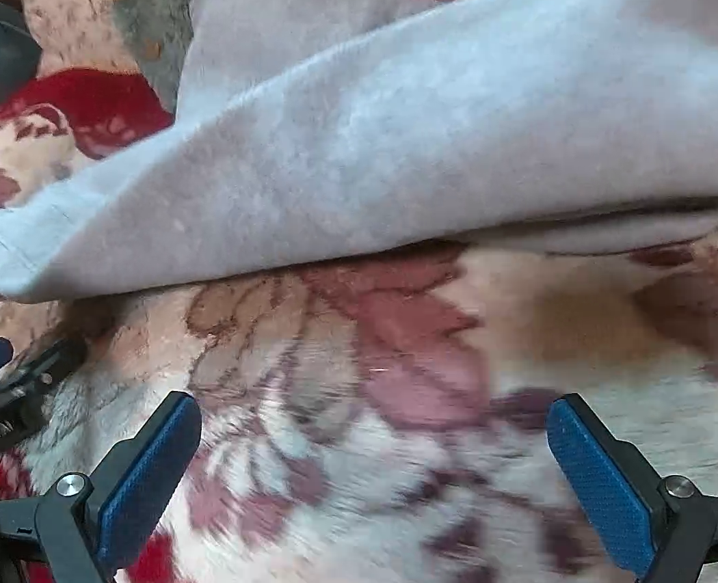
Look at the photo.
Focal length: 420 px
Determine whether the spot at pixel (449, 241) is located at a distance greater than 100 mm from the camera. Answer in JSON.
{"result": true}
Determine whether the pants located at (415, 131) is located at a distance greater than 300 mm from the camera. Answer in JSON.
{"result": false}
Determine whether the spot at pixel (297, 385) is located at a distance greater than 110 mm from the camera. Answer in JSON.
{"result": true}
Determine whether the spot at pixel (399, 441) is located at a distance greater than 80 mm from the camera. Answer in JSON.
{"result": true}
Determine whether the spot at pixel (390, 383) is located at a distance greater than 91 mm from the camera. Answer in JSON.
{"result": true}
